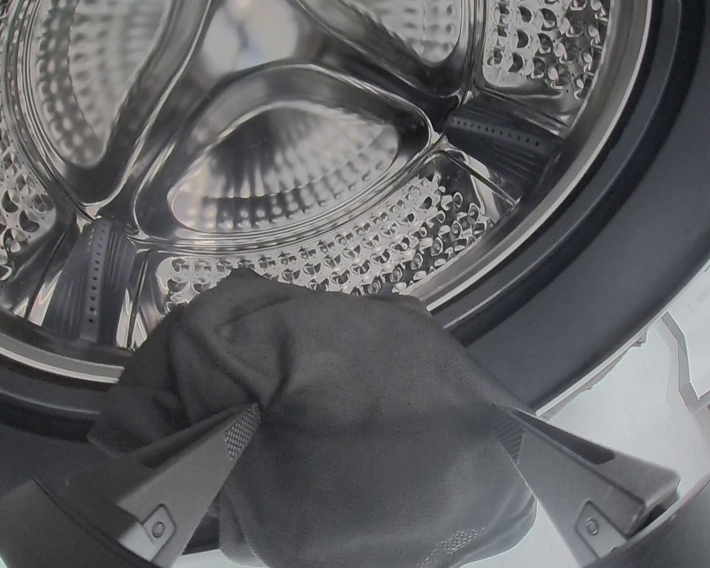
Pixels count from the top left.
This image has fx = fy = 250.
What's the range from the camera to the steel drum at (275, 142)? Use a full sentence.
Relative to the camera, the steel drum at (275, 142) sits at a depth of 23.2 cm.
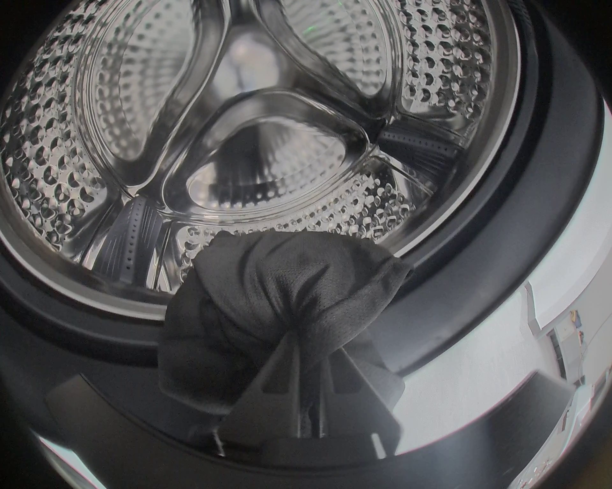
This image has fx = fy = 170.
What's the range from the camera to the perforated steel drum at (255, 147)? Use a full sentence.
Relative to the camera, the perforated steel drum at (255, 147) sits at a depth of 21.8 cm.
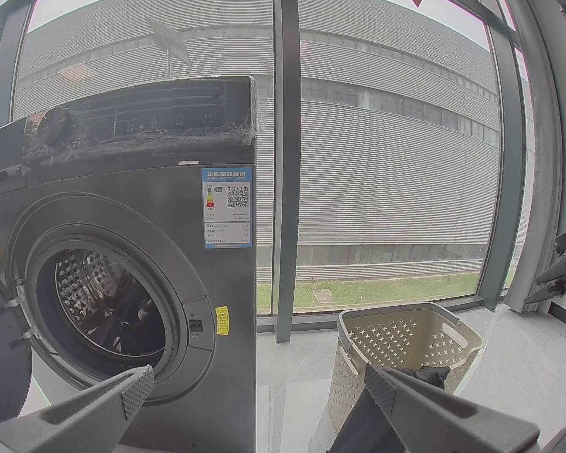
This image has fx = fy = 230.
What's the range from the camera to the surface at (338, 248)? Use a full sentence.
Relative to the camera, the surface at (338, 248) sits at a depth of 107.8 cm.
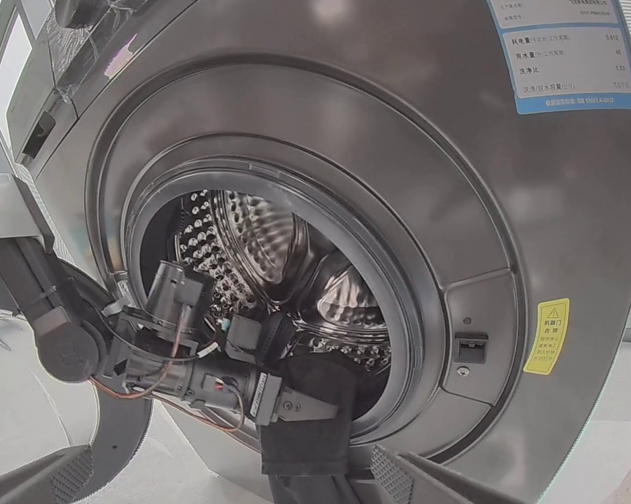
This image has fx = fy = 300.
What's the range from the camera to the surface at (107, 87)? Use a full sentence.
Relative to the camera, the surface at (107, 87) sits at a depth of 19.1 cm.
